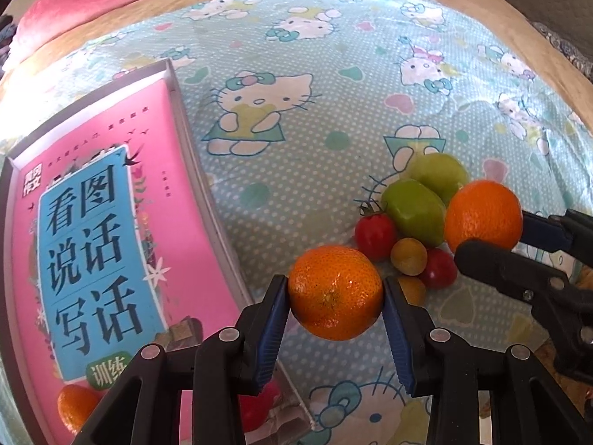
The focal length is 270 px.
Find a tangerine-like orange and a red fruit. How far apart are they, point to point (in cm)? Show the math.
Tangerine-like orange: at (336, 292), depth ≈ 10.0 cm
Red fruit: at (255, 408), depth ≈ 10.3 cm
Difference across the image ≈ 7.5 cm
Depth difference = 10.3 − 10.0 = 0.3 cm
Total distance = √(difference across the image² + depth difference²) = √(7.5² + 0.3²) = 7.5 cm
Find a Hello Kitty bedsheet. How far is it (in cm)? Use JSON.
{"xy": [299, 95], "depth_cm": 23.7}
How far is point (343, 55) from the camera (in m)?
0.281
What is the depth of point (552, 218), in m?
0.124
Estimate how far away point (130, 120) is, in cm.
18.2
